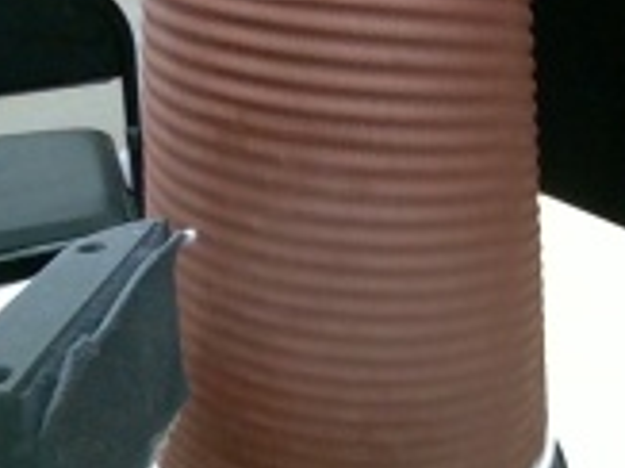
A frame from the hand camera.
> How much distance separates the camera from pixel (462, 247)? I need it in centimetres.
13.7 centimetres
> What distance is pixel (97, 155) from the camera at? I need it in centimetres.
128.0 centimetres
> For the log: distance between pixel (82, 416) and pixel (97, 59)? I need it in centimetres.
99.1 centimetres
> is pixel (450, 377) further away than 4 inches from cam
yep
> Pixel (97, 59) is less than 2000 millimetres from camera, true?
yep
